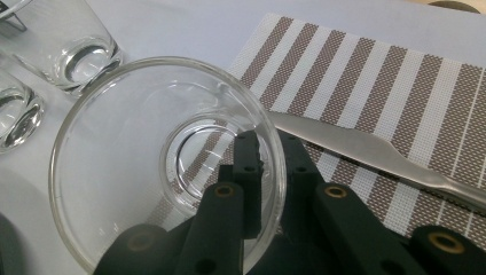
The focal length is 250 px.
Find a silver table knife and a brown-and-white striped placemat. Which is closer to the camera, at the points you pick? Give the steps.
Silver table knife: pixel (373, 151), depth ≈ 15.2 cm
Brown-and-white striped placemat: pixel (367, 75), depth ≈ 17.7 cm
Depths: 15.2 < 17.7
Answer: silver table knife
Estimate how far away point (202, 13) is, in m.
0.238
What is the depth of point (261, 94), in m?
0.186
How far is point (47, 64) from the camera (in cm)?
19.4
